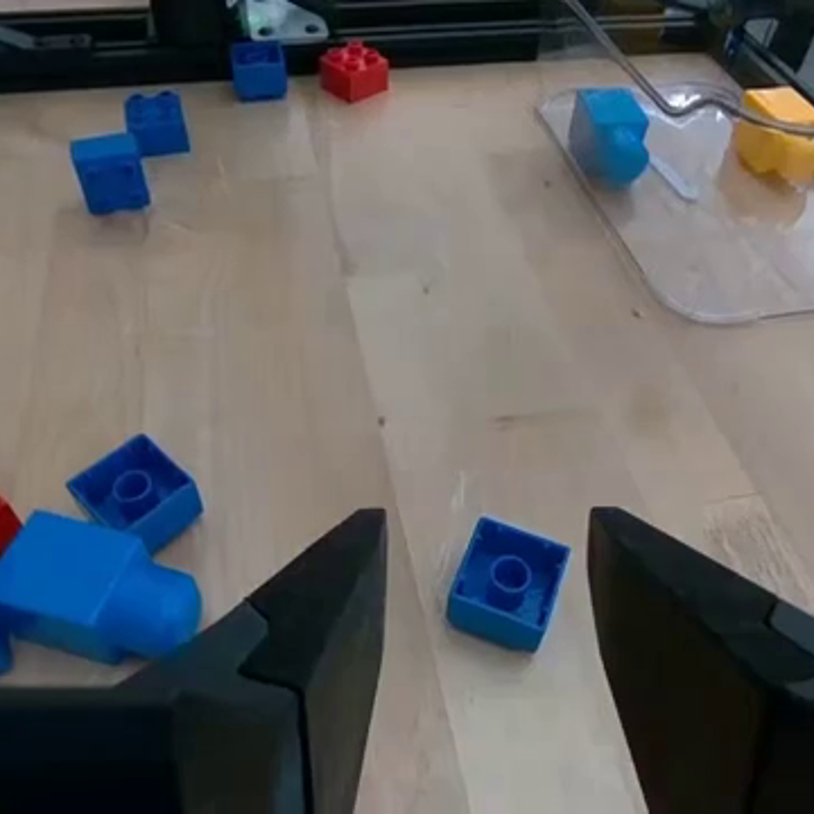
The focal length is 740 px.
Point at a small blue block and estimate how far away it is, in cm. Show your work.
Position in the image: (134, 494)
Endpoints: (102, 459), (177, 534)
Size in the image = √((177 − 102)² + (534 − 459)²) = 106 px
Actual size ≈ 3.8 cm
Depth = focal length × actual size ÷ size in the image = 740 × 3.8 ÷ 106 = 26.5 cm
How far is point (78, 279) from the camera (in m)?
0.351
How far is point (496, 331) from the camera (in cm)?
34.0
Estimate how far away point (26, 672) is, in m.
0.230
